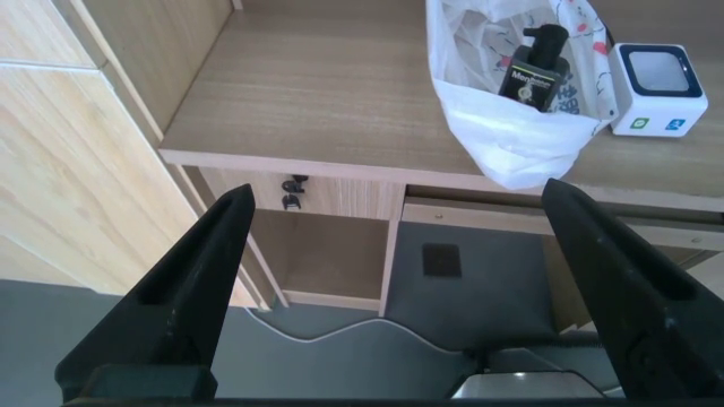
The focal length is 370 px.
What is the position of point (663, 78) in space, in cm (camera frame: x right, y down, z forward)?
(38.6, -16.7, 47.2)

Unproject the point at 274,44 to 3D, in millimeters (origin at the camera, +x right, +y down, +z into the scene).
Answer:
(-141, -263, 592)

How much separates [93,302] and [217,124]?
0.99m

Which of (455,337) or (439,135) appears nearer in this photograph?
(439,135)

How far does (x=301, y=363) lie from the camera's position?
103.3cm

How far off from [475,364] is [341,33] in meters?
0.91

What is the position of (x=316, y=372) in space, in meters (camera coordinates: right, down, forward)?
(-0.128, 0.453, 1.019)

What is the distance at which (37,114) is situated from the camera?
0.44 metres

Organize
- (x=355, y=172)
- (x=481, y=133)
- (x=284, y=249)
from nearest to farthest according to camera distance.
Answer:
(x=481, y=133) → (x=355, y=172) → (x=284, y=249)

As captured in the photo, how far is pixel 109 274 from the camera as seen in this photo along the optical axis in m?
0.93

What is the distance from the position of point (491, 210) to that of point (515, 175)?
0.412 feet

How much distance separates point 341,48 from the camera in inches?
23.23

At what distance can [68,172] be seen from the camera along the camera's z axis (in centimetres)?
54.6

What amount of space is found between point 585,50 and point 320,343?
0.93 meters

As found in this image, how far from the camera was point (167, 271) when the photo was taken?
0.09m

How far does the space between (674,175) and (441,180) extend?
0.962ft

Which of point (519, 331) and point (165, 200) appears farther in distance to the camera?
point (519, 331)

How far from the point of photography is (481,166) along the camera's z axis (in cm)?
43.1

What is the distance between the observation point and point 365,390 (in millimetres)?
996

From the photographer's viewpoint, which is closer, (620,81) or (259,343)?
(620,81)

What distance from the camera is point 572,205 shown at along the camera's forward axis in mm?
113

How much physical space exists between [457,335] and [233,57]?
36.19 inches

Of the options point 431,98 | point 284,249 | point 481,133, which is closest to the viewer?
point 481,133
